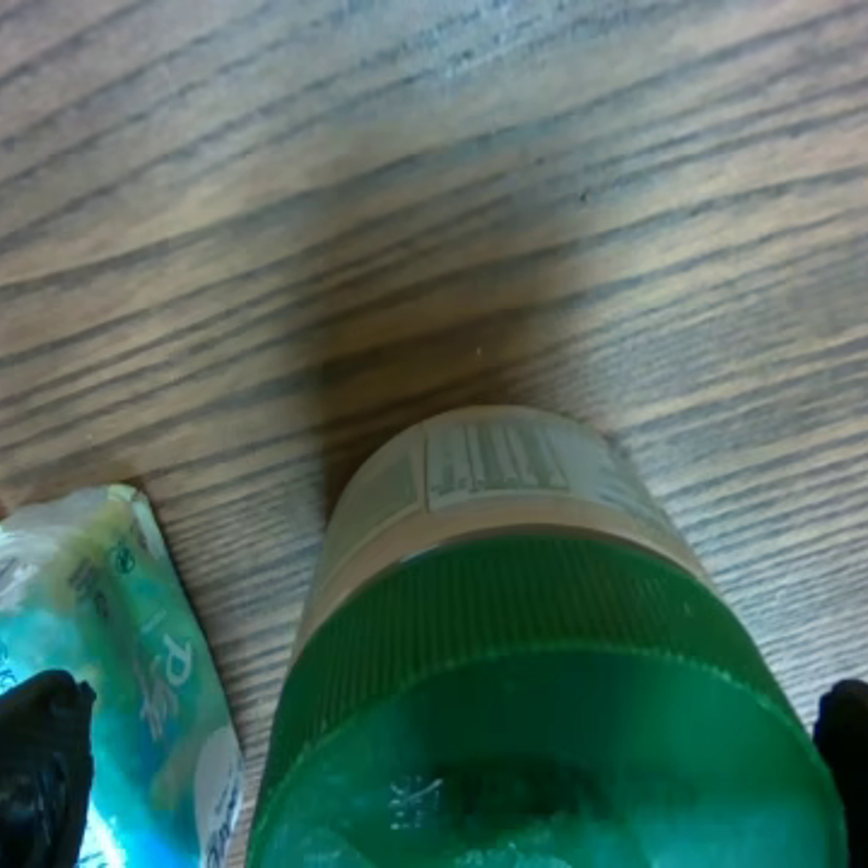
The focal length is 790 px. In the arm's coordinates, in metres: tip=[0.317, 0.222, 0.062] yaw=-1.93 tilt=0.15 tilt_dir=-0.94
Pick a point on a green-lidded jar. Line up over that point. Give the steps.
Green-lidded jar: pixel (534, 719)
Where the gripper would land: (444, 502)
Offset right in the image ~ 0.004 m
Offset up in the image ~ 0.017 m (as if seen from straight overhead; perspective puts the point's pixel below the landing spot)
Image right, in the arm's axes = (cos(yaw), sin(yaw)) = (cos(-1.93), sin(-1.93)) = (-0.352, -0.936)
Image up, in the arm's axes = (-sin(yaw), cos(yaw)) = (0.936, -0.352)
Move = offset right * image right + offset up * image up = 0.004 * (-0.352, -0.936) + 0.017 * (0.936, -0.352) = (0.015, -0.010) m
Target = tip + move = (0.317, 0.222) + (0.015, -0.010) = (0.332, 0.212) m
Length of the move = sqrt(0.015**2 + (-0.010)**2) = 0.018 m
Lined up already (within 0.02 m)? 0.018 < 0.02, so yes
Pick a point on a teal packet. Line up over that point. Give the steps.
Teal packet: pixel (61, 599)
Where the gripper would land: (444, 502)
Offset right in the image ~ -0.059 m
Offset up in the image ~ 0.003 m
Image right, in the arm's axes = (cos(yaw), sin(yaw)) = (cos(-1.93), sin(-1.93)) = (-0.352, -0.936)
Image up, in the arm's axes = (-sin(yaw), cos(yaw)) = (0.936, -0.352)
Move = offset right * image right + offset up * image up = -0.059 * (-0.352, -0.936) + 0.003 * (0.936, -0.352) = (0.024, 0.054) m
Target = tip + move = (0.317, 0.222) + (0.024, 0.054) = (0.341, 0.276) m
Length of the move = sqrt(0.024**2 + 0.054**2) = 0.059 m
Lined up already (within 0.02 m)? 0.059 >= 0.02, so no
